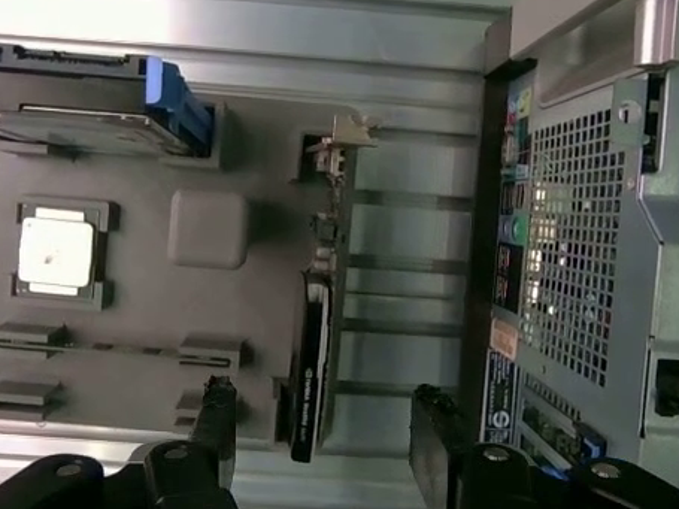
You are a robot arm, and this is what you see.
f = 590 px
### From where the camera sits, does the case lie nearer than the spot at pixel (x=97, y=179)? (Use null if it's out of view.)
yes

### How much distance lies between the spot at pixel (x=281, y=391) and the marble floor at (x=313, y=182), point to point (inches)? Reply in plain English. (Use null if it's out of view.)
null

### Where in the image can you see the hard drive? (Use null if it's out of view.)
(x=45, y=99)

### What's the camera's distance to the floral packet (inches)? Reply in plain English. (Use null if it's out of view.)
null

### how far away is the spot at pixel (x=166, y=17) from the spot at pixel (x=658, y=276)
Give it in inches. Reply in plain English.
The segment joining the spot at pixel (x=658, y=276) and the spot at pixel (x=166, y=17) has a length of 11.8 inches.

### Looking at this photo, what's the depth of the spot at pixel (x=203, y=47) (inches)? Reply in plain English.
Relative to the camera, the spot at pixel (x=203, y=47) sits at a depth of 13.8 inches.

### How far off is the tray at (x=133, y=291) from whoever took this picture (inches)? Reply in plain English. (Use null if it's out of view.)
The distance between the lens and the tray at (x=133, y=291) is 13.8 inches.

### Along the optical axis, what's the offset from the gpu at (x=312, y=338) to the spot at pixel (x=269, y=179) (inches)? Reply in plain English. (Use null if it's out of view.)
From the viewpoint, the spot at pixel (x=269, y=179) is farther than the gpu at (x=312, y=338) by approximately 2.7 inches.

